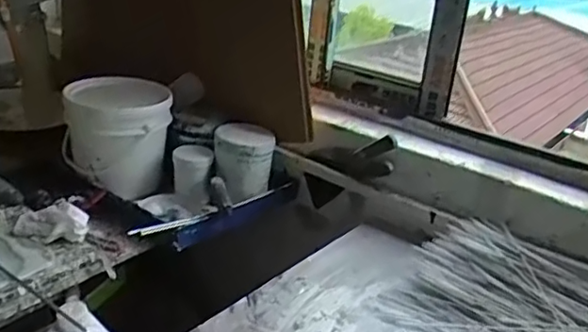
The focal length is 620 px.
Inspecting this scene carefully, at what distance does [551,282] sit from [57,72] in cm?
118.3

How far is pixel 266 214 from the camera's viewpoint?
1.26 meters

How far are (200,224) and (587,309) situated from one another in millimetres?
584

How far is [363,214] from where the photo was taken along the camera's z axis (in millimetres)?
1134

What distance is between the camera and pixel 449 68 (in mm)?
1033

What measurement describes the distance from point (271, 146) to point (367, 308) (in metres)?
0.35

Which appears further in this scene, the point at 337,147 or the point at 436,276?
the point at 337,147

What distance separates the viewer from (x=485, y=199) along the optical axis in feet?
3.20

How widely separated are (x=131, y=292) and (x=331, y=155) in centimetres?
48.8

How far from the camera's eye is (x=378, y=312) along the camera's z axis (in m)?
0.88

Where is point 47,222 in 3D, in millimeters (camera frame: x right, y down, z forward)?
(-390, 89, 973)

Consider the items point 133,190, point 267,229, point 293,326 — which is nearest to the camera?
point 293,326

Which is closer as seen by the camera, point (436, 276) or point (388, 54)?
point (436, 276)

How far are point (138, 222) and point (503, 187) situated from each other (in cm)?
58.5

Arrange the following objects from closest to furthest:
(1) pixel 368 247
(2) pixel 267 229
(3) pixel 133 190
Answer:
(1) pixel 368 247
(3) pixel 133 190
(2) pixel 267 229

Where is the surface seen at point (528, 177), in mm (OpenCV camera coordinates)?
(356, 18, 944)

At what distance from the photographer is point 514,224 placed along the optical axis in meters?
0.96

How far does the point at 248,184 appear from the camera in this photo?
3.689 ft

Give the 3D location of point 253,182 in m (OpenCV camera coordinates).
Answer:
(-0.073, 0.030, 1.125)

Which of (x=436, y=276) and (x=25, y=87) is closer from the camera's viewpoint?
(x=436, y=276)

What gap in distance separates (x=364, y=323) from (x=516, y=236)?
11.15 inches

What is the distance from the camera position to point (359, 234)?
1037 mm

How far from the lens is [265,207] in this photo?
1258mm
